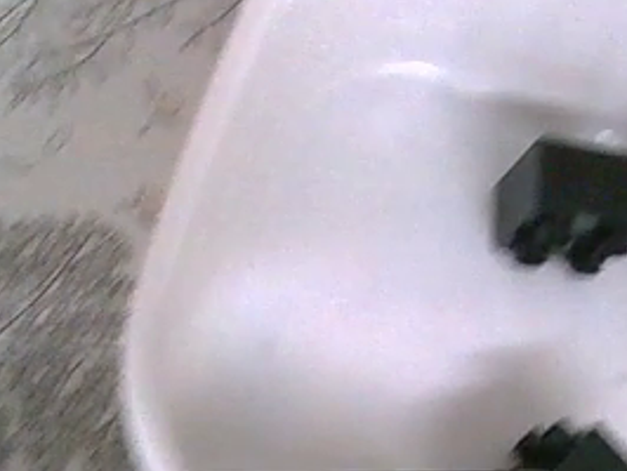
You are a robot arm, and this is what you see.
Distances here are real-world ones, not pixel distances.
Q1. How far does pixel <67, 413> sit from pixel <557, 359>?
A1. 127 millimetres

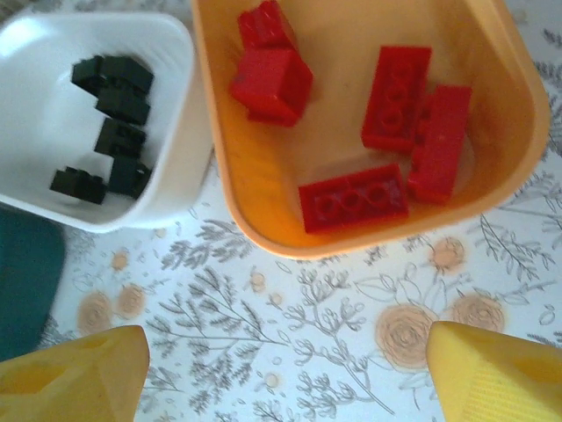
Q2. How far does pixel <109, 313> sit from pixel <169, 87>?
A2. 207 millimetres

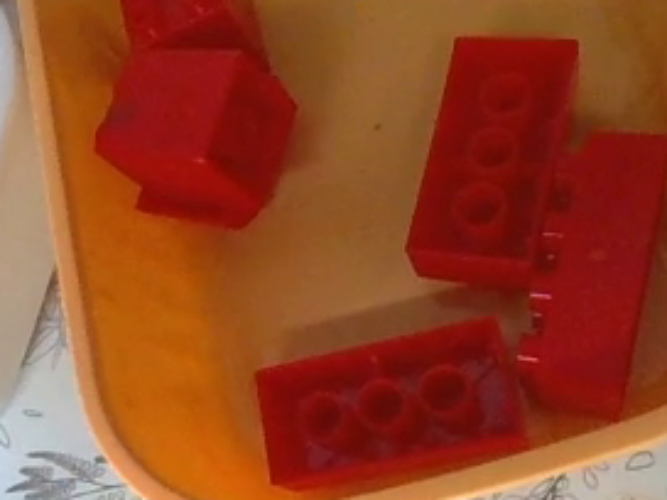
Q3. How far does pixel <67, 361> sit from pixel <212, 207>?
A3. 77 millimetres

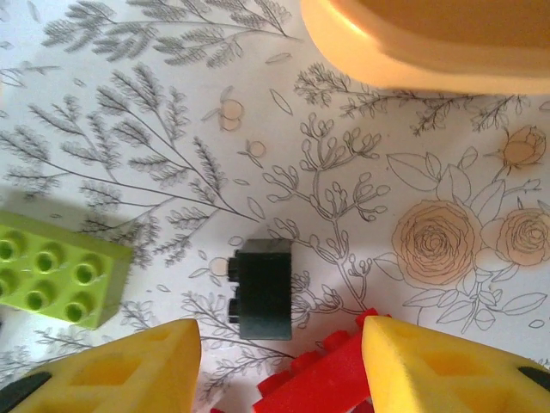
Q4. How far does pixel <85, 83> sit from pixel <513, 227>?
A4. 200 millimetres

